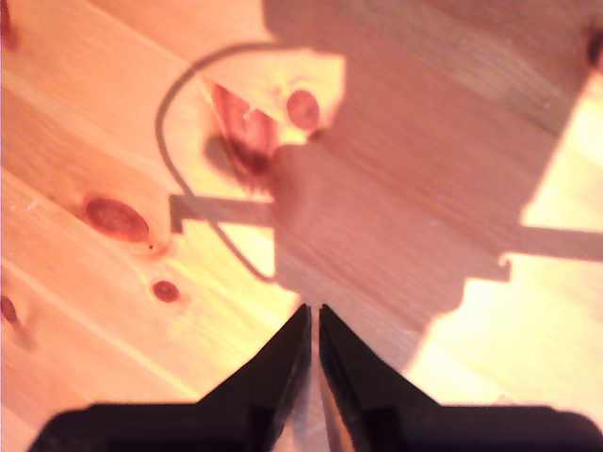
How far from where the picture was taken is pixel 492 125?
0.15 metres

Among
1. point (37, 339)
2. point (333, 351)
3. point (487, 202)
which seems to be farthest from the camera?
point (37, 339)

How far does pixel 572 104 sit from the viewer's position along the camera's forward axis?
14.6 cm

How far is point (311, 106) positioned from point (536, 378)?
0.463ft

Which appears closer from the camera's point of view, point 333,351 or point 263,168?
point 333,351

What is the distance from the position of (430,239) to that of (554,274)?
0.152ft

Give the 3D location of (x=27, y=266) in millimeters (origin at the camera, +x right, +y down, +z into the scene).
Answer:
(-146, 21, 225)

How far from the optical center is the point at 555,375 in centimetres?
17.0

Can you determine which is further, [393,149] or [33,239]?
[33,239]

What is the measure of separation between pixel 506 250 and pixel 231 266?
0.12 m

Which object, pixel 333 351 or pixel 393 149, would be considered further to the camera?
pixel 393 149

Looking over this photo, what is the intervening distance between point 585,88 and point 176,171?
6.36 inches

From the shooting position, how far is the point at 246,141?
18.3cm

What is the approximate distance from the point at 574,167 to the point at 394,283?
0.254 ft

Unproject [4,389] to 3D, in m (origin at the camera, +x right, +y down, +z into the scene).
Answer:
(-0.178, 0.096, 0.251)

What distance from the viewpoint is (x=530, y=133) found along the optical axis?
0.15 metres

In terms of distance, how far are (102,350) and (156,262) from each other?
0.205ft

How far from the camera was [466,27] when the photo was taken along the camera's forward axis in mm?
149

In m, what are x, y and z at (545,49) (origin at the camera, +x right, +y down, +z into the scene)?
(0.080, -0.059, 0.145)

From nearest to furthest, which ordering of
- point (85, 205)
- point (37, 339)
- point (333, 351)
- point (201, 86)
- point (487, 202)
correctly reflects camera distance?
1. point (333, 351)
2. point (487, 202)
3. point (201, 86)
4. point (85, 205)
5. point (37, 339)

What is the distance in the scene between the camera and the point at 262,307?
200 millimetres

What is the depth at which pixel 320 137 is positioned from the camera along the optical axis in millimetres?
173

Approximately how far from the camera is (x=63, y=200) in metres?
0.21
